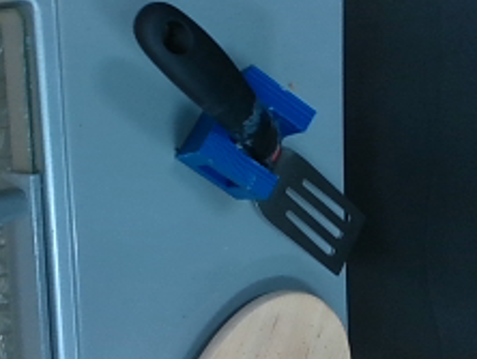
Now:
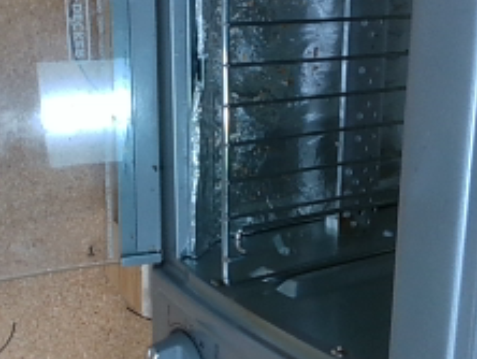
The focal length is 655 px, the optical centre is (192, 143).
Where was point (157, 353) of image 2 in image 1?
out of view
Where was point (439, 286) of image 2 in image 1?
out of view
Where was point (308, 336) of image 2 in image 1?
out of view
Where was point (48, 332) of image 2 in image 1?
out of view
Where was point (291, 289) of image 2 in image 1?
out of view
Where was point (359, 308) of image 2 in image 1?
out of view
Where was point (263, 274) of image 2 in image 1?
out of view
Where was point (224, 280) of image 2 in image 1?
out of view
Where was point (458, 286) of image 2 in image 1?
out of view
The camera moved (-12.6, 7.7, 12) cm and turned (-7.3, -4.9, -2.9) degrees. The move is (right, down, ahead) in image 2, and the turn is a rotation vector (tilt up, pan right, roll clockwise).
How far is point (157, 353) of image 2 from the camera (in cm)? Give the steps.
In image 1: out of view, so can't triangulate
Estimated depth ≈ 32.8 cm
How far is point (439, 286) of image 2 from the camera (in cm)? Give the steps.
In image 1: out of view, so can't triangulate
Estimated depth ≈ 22.5 cm
